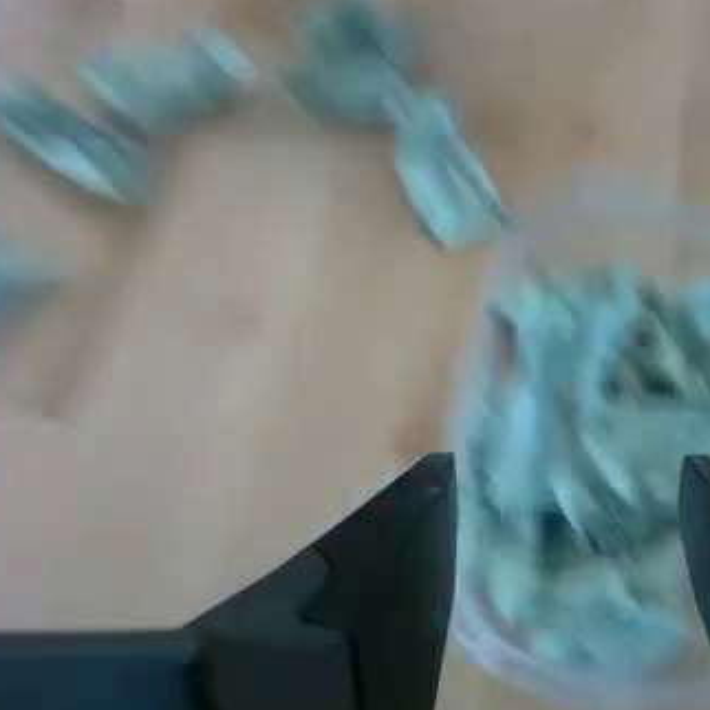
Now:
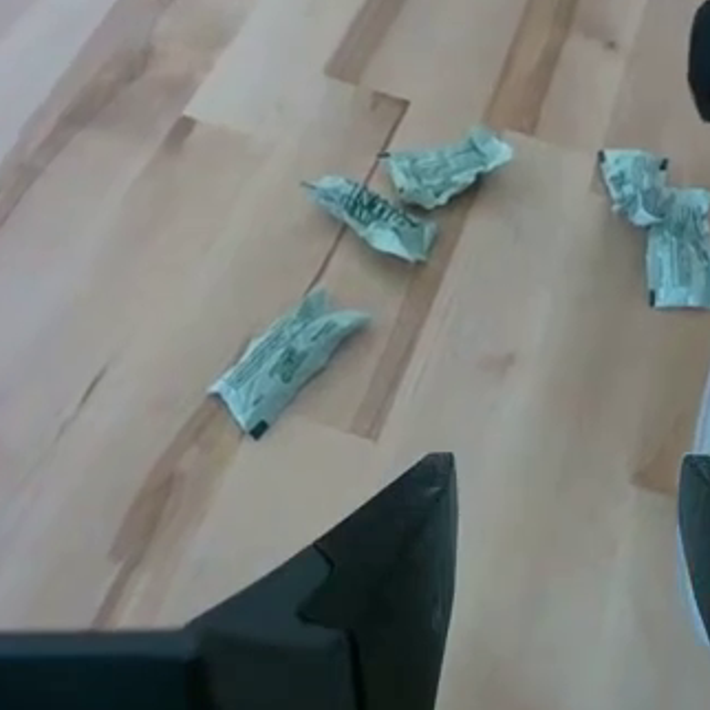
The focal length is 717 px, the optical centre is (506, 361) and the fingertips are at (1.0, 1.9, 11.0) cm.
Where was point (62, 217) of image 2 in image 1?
out of view
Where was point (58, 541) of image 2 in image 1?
out of view
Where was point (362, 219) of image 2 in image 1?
[40, 136]
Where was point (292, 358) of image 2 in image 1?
out of view
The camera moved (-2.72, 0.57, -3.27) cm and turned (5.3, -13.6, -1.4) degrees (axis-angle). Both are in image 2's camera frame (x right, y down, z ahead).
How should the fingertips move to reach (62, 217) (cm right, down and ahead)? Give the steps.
In image 1: out of view, so can't triangulate
Depth ≈ 27.2 cm
Right of the camera ≈ -17.0 cm
Down from the camera ≈ -5.6 cm
From the fingertips = (right, down, depth) − fingertips = (-17.0, -5.6, 27.2) − (1.0, 1.9, 11.0) = (-18.0, -7.5, 16.2) cm
Between the fingers? no
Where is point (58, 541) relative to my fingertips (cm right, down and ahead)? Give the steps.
In image 1: out of view, so can't triangulate
Depth ≈ 22.1 cm
Right of the camera ≈ -14.0 cm
Down from the camera ≈ 5.6 cm
From the fingertips = (right, down, depth) − fingertips = (-14.0, 5.6, 22.1) − (1.0, 1.9, 11.0) = (-15.0, 3.7, 11.1) cm
Between the fingers? no
